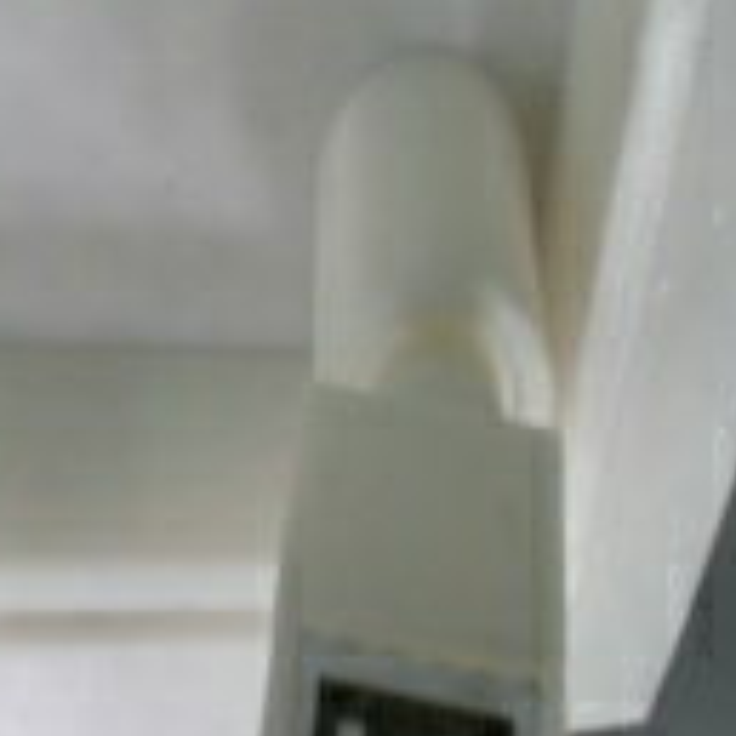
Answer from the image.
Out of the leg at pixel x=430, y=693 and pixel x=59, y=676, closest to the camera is the leg at pixel x=430, y=693.
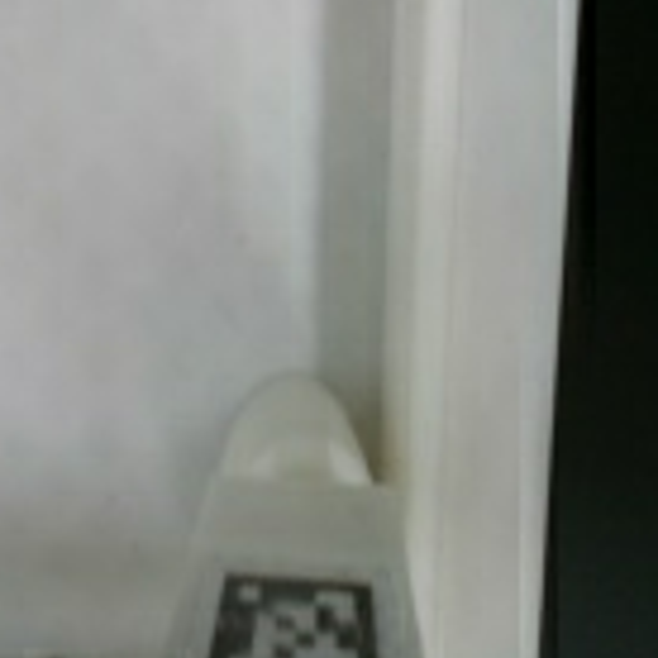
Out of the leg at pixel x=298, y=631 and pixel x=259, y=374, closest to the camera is the leg at pixel x=298, y=631.
